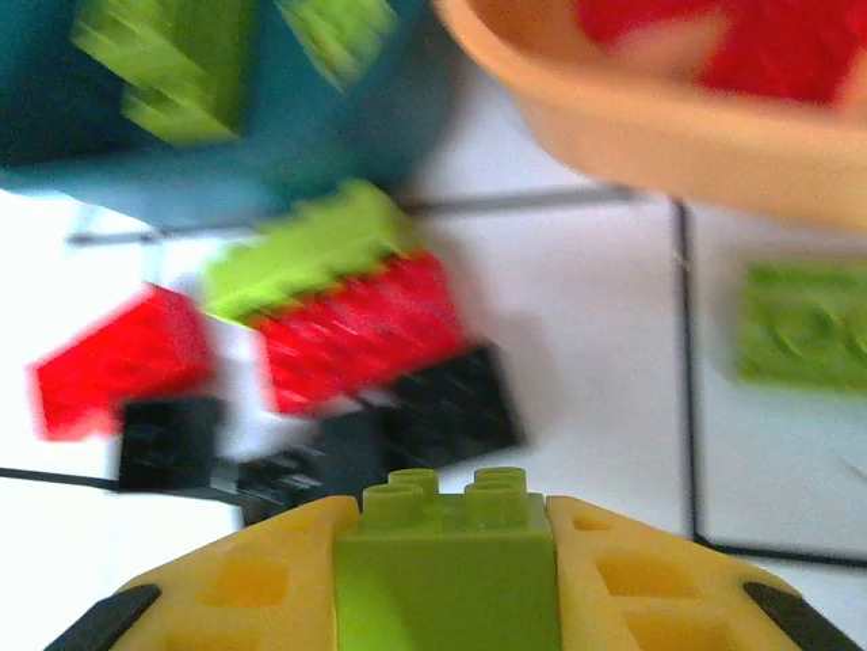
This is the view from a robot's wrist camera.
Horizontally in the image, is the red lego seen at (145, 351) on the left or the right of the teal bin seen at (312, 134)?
left

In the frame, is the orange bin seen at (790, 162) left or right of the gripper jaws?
right

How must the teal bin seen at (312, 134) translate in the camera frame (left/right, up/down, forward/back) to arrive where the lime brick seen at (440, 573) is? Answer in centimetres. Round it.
3 centimeters right, then 8 centimeters down, then 5 centimeters back

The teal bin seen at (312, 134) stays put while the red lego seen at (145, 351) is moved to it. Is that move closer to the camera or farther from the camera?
closer

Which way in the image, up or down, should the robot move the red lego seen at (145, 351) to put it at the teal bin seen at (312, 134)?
up

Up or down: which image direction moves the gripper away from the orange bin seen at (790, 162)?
down

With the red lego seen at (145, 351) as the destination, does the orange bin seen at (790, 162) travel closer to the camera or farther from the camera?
farther

